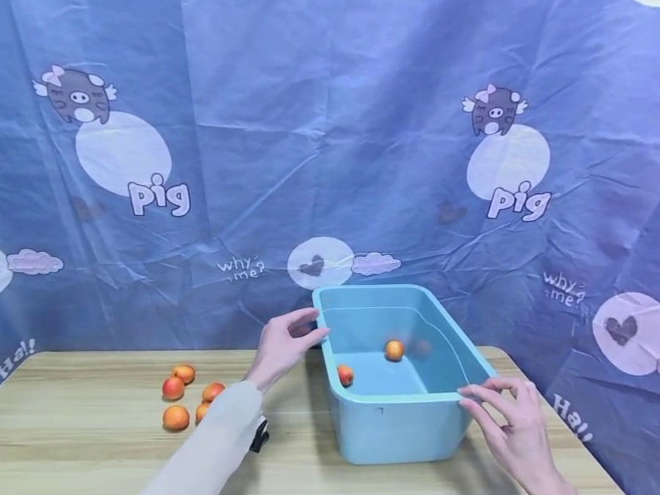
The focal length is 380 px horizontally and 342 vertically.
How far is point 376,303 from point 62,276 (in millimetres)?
580

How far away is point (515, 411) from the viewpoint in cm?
44.1

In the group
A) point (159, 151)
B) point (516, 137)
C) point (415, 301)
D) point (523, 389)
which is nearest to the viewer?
point (523, 389)

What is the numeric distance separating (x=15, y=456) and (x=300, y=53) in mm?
767

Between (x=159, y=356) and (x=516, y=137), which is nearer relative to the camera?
(x=516, y=137)

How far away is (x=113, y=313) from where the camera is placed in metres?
0.719

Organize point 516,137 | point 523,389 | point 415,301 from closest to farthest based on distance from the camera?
1. point 523,389
2. point 516,137
3. point 415,301

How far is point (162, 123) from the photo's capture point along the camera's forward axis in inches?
22.09

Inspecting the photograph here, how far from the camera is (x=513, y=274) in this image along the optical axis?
76.1 centimetres

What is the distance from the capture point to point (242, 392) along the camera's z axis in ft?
1.481

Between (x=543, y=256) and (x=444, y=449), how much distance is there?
41.7cm

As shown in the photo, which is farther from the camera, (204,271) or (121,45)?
(204,271)

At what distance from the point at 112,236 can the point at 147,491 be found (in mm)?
449

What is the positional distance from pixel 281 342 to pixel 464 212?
411mm

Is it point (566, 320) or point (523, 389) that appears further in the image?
point (566, 320)

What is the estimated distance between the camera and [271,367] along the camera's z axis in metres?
0.491

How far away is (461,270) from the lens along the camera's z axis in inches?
29.93

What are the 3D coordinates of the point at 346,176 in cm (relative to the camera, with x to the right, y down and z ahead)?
(2.7, -13.0, 64.8)

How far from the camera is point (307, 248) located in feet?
2.328

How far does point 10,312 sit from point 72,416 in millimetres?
262

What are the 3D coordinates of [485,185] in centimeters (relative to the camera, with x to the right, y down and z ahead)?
(26.5, -11.7, 69.0)

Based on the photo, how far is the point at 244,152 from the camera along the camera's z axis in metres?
0.594

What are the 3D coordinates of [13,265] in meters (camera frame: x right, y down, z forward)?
(-0.555, 0.034, 0.640)
